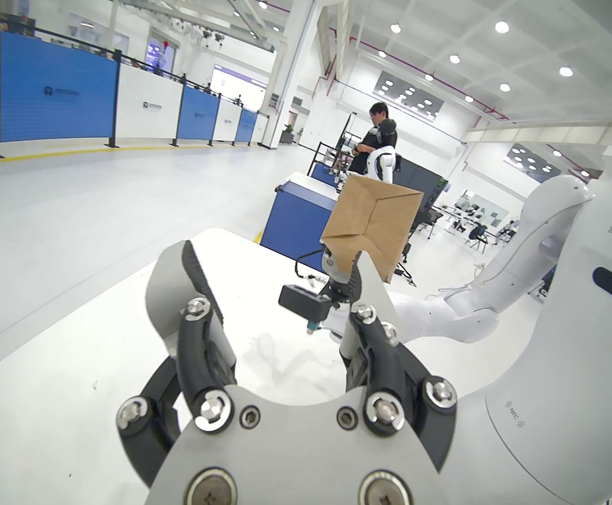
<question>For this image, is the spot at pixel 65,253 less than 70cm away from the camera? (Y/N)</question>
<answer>N.</answer>
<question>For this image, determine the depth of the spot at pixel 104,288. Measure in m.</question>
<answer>Approx. 1.259m.</answer>
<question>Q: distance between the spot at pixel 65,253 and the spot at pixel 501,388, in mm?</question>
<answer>Approx. 2037mm.</answer>
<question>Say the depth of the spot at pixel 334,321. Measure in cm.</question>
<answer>Approx. 40.4cm.</answer>
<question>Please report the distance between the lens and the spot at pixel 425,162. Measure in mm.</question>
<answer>Approx. 6784mm.</answer>
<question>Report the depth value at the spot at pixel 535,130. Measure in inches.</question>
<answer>Approx. 201.8in.</answer>
